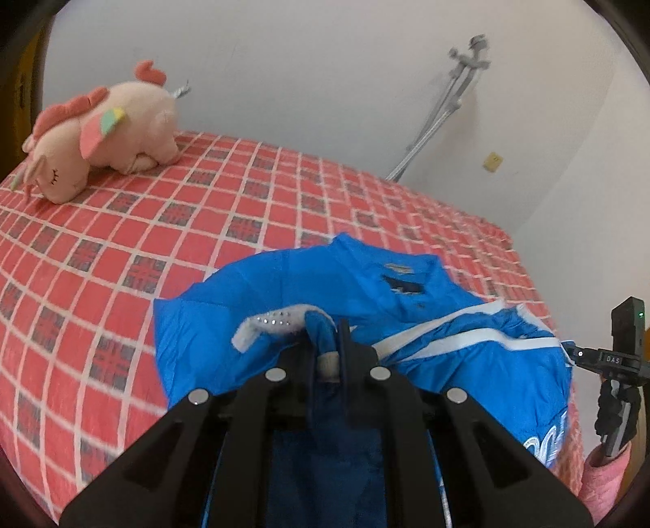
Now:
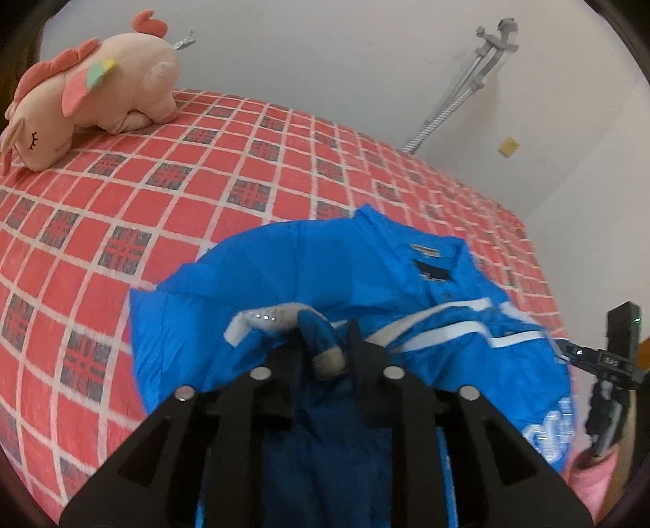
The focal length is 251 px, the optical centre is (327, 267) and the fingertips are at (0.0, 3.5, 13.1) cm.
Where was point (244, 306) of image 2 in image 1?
[251, 313]
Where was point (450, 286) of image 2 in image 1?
[421, 297]
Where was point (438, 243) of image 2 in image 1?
[412, 261]
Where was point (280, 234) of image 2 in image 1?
[267, 260]
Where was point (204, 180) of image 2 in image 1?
[206, 218]
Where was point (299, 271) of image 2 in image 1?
[283, 289]
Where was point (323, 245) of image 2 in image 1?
[303, 267]
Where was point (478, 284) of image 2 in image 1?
[452, 295]
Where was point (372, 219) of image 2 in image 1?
[346, 245]
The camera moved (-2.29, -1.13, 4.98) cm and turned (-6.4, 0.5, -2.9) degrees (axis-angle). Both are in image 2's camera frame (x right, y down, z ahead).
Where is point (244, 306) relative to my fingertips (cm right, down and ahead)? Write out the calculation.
In image 1: (251, 313)
Lens distortion: small
With the camera's turn undone = (251, 313) rotated by (6.4, -0.5, 2.9) degrees = (248, 281)
Parallax in y = 281 − 306 = -25 px
Pixels from centre = 281 − 267 = 14 px
Depth = (focal length × move down − pixels from centre × move ahead) / parallax = (251 × (-1.13) − 14 × 4.98) / (-25) = (-283.63 − 69.72) / (-25) = -353.35 / (-25) = 14.1 cm
Right of the camera ≈ -4.9 cm
Down from the camera ≈ 2.3 cm
Offset = (right, down, depth) − fingertips = (-4.9, 2.3, 14.1) − (0.0, 3.5, 13.1) = (-4.9, -1.2, 1.0) cm
Between the fingers? maybe
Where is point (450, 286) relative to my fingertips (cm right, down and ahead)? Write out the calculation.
In image 1: (421, 297)
Lens distortion: too large to triangulate
Estimated depth ≈ 27.1 cm
Right of the camera ≈ 14.6 cm
Down from the camera ≈ 2.2 cm
Offset = (right, down, depth) − fingertips = (14.6, 2.2, 27.1) − (0.0, 3.5, 13.1) = (14.6, -1.3, 14.0) cm
Between the fingers? no
